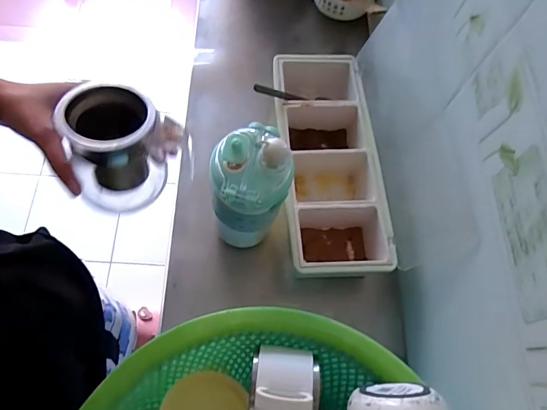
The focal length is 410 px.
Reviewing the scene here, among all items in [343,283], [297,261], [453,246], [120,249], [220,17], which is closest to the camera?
[453,246]

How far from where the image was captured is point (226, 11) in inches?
27.86

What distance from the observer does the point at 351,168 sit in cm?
56.5

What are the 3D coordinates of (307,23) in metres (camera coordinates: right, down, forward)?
(0.057, -0.316, 0.716)

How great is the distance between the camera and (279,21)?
2.353ft

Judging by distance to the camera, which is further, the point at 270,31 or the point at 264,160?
the point at 270,31

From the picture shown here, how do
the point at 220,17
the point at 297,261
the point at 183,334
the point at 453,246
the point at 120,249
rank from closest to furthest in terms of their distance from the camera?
1. the point at 183,334
2. the point at 453,246
3. the point at 297,261
4. the point at 220,17
5. the point at 120,249

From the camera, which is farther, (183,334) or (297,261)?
(297,261)

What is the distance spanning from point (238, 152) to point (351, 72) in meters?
0.283

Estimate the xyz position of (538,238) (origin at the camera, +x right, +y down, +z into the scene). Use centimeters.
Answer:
(18.6, 2.4, 30.3)

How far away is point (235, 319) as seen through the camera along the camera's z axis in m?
0.357

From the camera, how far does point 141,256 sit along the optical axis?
4.207 ft

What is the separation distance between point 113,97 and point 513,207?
1.091 ft

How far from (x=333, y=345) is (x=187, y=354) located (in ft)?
0.428

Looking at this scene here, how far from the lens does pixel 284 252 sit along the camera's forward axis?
0.523m

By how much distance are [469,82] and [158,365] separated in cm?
38.9

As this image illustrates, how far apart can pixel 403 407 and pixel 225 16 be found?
650mm

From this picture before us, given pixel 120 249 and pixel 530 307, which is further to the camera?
pixel 120 249

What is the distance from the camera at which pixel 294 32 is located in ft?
2.311

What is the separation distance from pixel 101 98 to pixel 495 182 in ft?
1.107

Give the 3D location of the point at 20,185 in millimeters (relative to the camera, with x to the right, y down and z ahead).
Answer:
(-884, -66, 1354)

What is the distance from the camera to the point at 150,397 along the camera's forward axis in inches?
14.47

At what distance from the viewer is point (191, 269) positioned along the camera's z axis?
1.637ft
